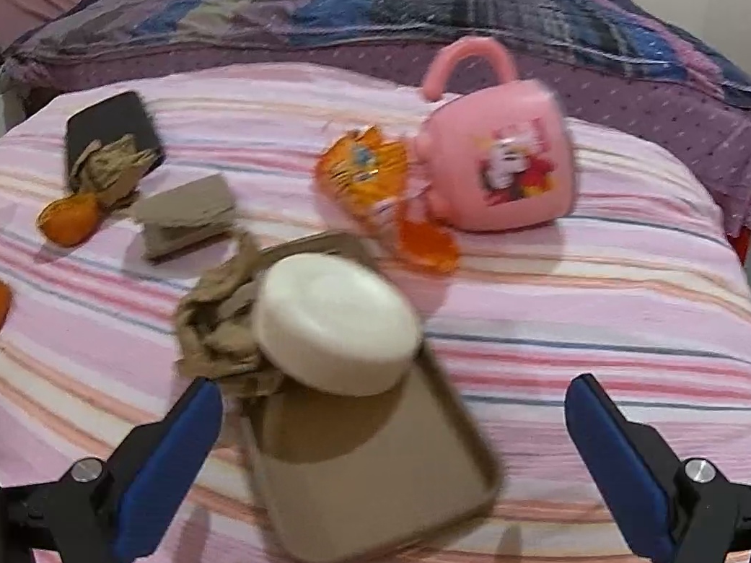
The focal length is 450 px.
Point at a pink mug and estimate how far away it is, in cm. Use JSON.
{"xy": [498, 167], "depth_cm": 19.9}
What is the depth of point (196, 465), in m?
0.09
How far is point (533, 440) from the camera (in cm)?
14.1
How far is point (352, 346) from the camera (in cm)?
13.7
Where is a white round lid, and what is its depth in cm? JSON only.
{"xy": [340, 322], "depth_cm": 14.3}
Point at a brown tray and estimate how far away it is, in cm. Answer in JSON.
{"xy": [382, 491], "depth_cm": 12.8}
